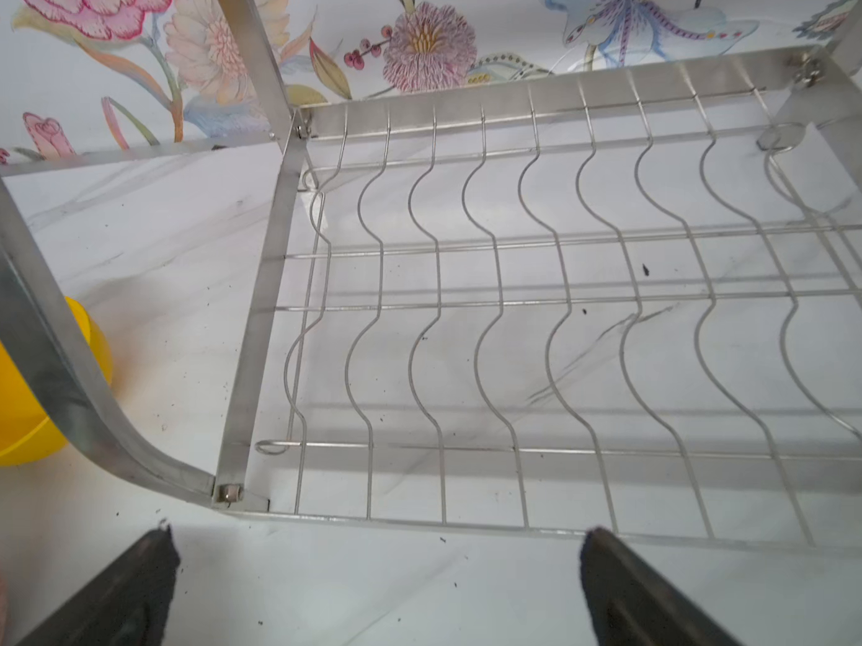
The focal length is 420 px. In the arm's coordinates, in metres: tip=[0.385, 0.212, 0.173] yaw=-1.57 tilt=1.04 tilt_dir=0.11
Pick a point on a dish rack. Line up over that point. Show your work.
Dish rack: pixel (617, 298)
Where the gripper would land: (422, 579)
Error right in the picture ~ 0.139 m
Error up in the picture ~ 0.146 m
Picture right, in the arm's axes = (cos(yaw), sin(yaw)) = (cos(-1.57), sin(-1.57)) = (0.001, -1.000)
Picture up, in the arm's axes = (-sin(yaw), cos(yaw)) = (1.000, 0.001)
Move = error right * picture right + error up * picture up = 0.139 * (0.001, -1.000) + 0.146 * (1.000, 0.001) = (0.146, -0.139) m
Goal = tip + move = (0.385, 0.212) + (0.146, -0.139) = (0.531, 0.073) m
Distance to move = sqrt(0.146**2 + (-0.139)**2) = 0.202 m
Lined up before the move (within 0.02 m)? 0.202 >= 0.02, so no
